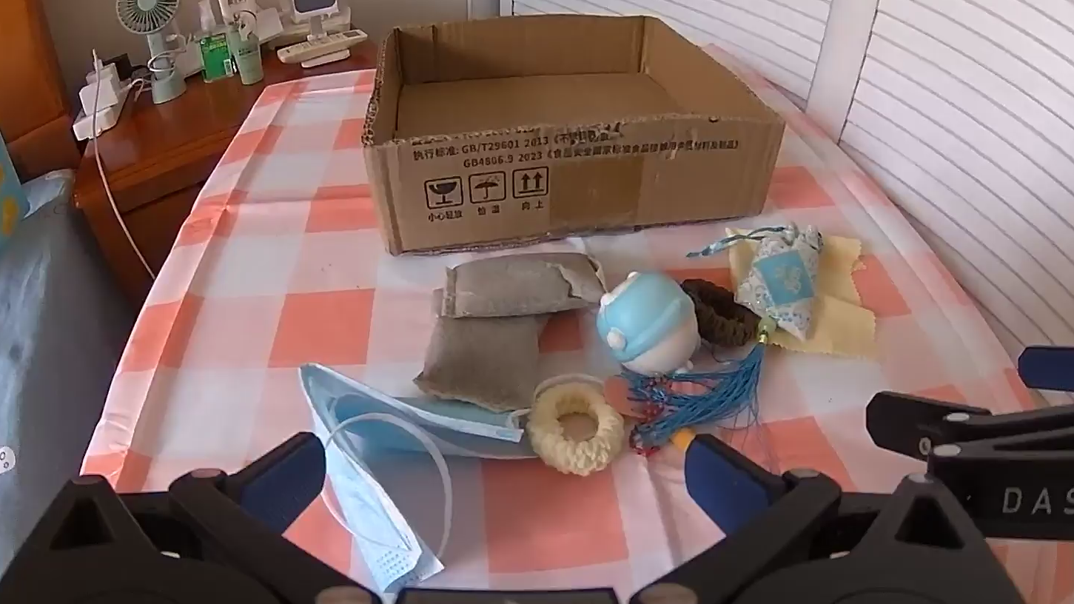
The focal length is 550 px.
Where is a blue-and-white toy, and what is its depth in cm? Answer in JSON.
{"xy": [645, 323], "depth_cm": 24.0}
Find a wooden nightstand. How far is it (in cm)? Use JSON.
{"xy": [160, 152], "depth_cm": 57.0}
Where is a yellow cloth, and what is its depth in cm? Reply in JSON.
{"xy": [843, 326], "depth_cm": 27.5}
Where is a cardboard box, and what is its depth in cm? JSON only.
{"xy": [576, 156], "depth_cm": 29.7}
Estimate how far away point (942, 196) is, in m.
0.40
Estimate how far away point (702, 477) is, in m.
0.12
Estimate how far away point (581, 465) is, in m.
0.22
